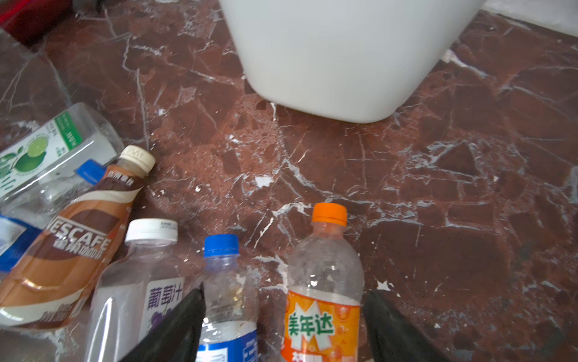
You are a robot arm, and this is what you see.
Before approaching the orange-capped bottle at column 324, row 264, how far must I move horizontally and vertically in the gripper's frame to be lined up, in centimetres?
3.5 cm right, then 3.6 cm down

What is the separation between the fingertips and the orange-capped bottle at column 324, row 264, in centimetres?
7.2 cm

